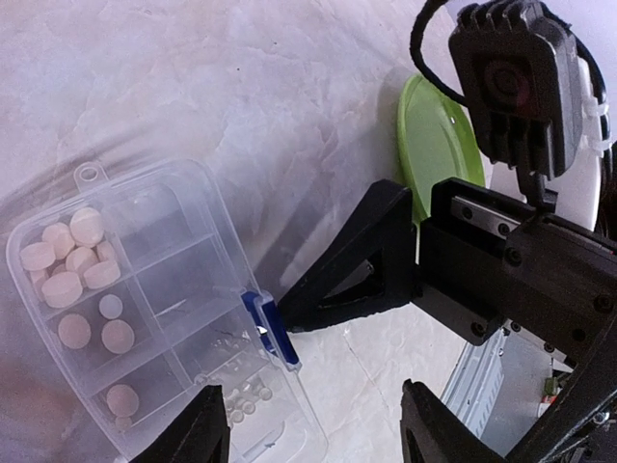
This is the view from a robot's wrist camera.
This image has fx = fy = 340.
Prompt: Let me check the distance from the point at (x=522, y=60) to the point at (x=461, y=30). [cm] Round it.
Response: 2 centimeters

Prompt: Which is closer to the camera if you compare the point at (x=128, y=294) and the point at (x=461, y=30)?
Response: The point at (x=461, y=30)

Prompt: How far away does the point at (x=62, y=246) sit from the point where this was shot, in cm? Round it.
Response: 9 centimeters

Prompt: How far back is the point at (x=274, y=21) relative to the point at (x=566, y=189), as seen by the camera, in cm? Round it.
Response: 6 centimeters

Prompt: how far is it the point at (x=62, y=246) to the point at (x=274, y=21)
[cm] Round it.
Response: 15 centimeters

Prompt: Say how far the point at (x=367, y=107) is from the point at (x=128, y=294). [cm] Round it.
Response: 18 centimeters

